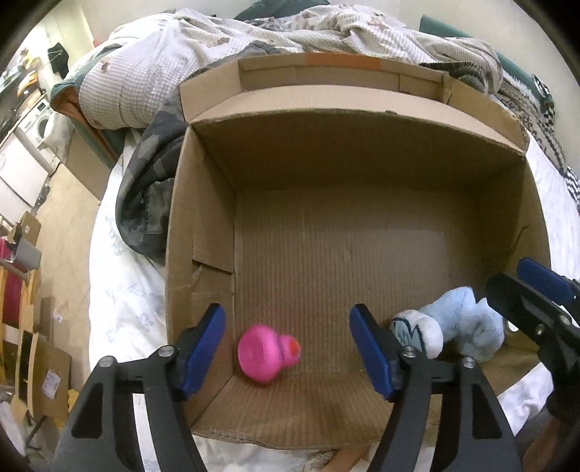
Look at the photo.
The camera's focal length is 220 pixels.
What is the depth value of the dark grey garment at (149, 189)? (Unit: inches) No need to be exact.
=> 8 in
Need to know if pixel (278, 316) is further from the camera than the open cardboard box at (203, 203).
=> Yes
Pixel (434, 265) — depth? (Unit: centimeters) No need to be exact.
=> 19 cm
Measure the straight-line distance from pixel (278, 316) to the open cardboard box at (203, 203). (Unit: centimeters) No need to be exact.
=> 11 cm
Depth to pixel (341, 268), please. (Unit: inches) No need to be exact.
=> 8 in
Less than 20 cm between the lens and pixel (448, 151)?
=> Yes
